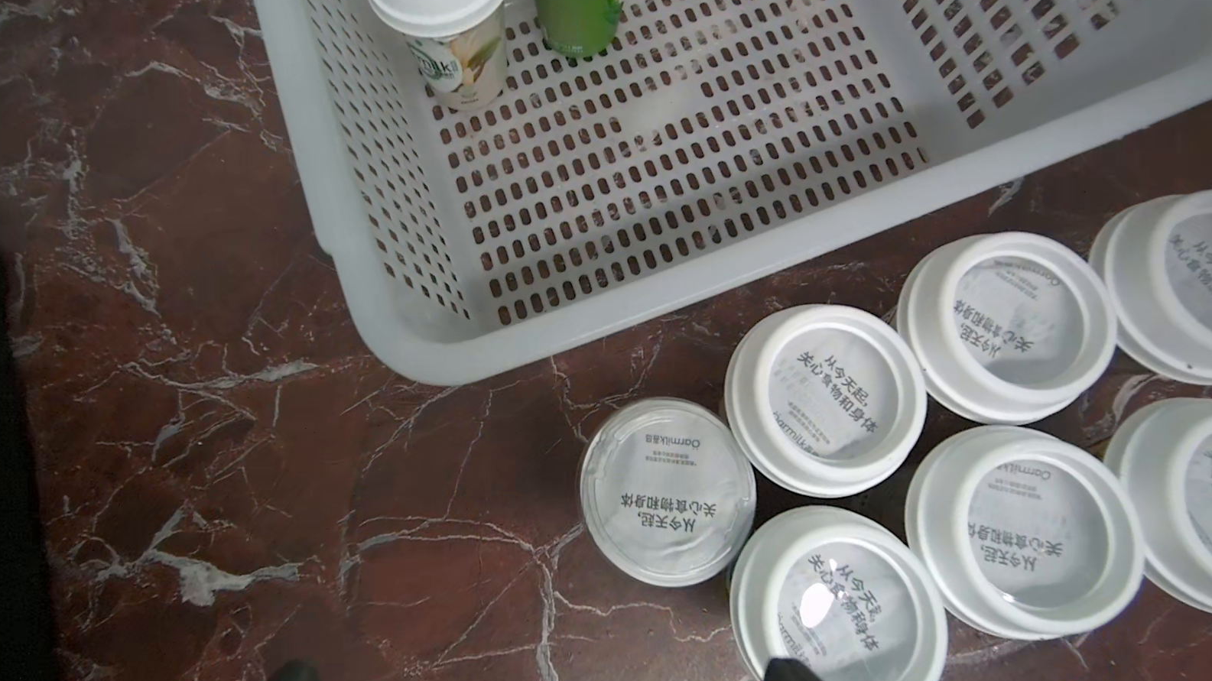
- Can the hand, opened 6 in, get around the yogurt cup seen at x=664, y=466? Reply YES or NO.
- YES
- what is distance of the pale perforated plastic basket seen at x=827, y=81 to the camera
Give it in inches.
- That's 11.7 in.
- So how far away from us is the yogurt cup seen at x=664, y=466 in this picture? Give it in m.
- The depth is 0.217 m.
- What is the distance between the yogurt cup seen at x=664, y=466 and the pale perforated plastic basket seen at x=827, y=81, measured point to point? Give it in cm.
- I get 24.1 cm.
